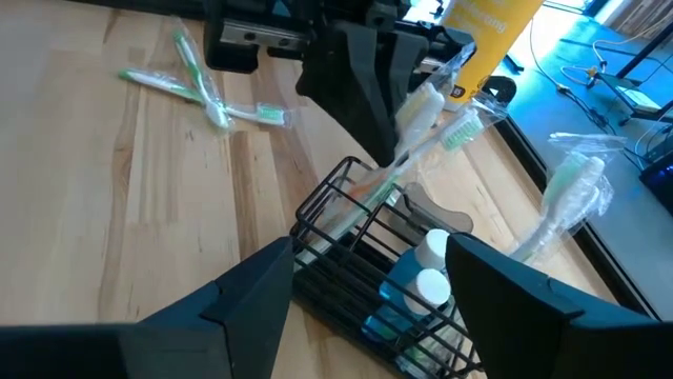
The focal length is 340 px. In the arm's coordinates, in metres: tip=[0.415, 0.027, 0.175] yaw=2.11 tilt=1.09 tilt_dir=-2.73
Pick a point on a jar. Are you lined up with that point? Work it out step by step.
Jar: pixel (486, 22)
Spot straight below the gripper: (298, 376)
Gap right in the image ≈ 0.184 m
Gap up in the image ≈ 0.375 m
Image right, in the arm's axes = (cos(yaw), sin(yaw)) = (cos(2.11), sin(2.11)) = (-0.513, 0.858)
Image up, in the arm's axes = (-sin(yaw), cos(yaw)) = (-0.858, -0.513)
Move = gap right × image right + gap up × image up = 0.184 × (-0.513, 0.858) + 0.375 × (-0.858, -0.513) = (-0.416, -0.035) m
Target = tip + move = (0.415, 0.027) + (-0.416, -0.035) = (-0.001, -0.008) m
Length of the move = √((-0.416)² + (-0.035)²) = 0.417 m
Lined up (within 0.02 m)? 0.417 ≥ 0.02, so no
